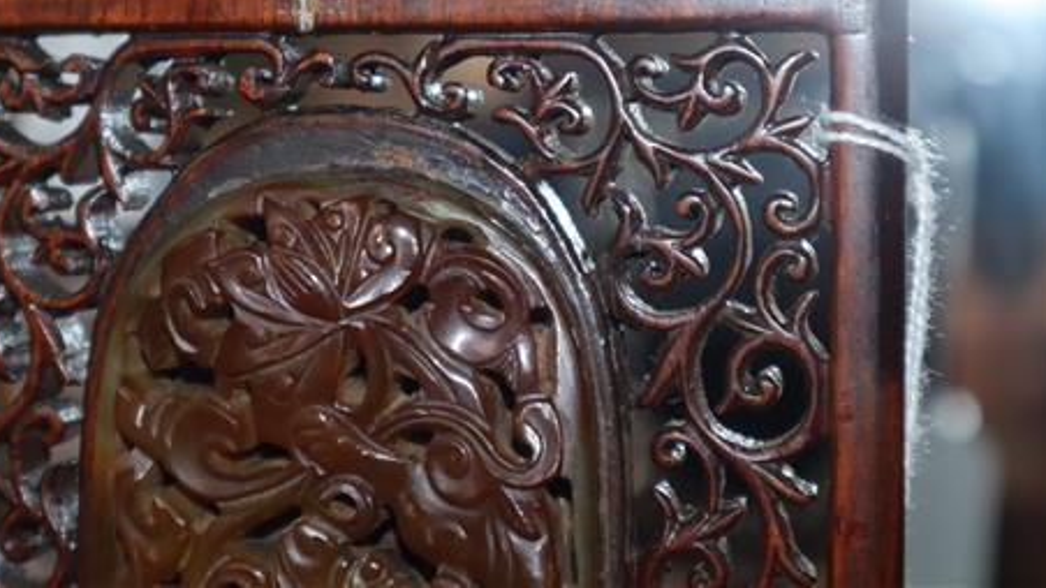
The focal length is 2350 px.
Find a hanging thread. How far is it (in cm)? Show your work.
Position in the image: (917, 251)
Endpoints: (885, 126), (908, 487)
Apparent size = √((908 − 885)² + (487 − 126)²) = 362 px
True size ≈ 3.8 cm
Distance = focal length × true size / apparent size = 2350 × 3.8 / 362 = 24.7 cm
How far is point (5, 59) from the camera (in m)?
0.263
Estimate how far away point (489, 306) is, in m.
0.248
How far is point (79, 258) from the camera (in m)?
0.266
